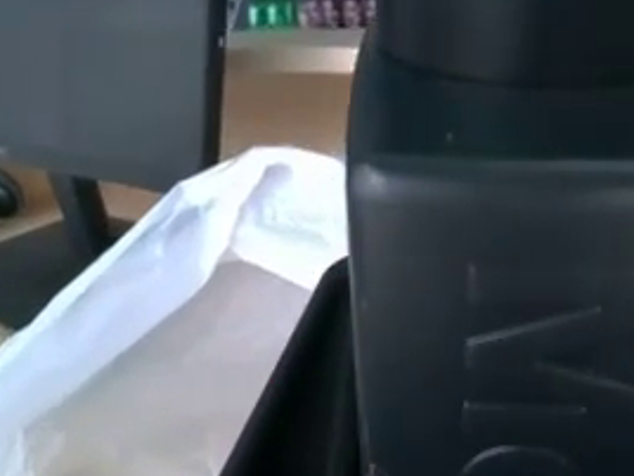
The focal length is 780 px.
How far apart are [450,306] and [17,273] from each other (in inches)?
26.84

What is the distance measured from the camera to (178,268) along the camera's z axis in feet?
1.290

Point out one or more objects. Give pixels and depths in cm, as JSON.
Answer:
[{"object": "bottle", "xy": [552, 351], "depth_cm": 6.0}]

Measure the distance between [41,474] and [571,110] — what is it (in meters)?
0.361

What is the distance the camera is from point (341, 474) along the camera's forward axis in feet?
0.262

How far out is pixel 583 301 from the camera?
58 mm

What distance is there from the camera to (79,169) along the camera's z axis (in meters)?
0.596

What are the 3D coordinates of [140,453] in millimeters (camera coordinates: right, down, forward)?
(-87, 109, 399)

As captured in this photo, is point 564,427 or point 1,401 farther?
point 1,401

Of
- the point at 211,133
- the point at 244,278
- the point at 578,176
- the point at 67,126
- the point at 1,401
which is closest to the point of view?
the point at 578,176

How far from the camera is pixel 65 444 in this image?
1.251ft

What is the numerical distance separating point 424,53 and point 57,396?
1.103 feet

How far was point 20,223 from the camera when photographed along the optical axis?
83.9cm

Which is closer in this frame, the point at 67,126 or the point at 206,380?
the point at 206,380

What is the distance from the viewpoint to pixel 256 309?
1.353 feet

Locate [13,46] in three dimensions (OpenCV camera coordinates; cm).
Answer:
(-22.6, -14.4, 64.7)

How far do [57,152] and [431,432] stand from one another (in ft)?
1.922

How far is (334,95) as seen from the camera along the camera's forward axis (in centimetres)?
69.9
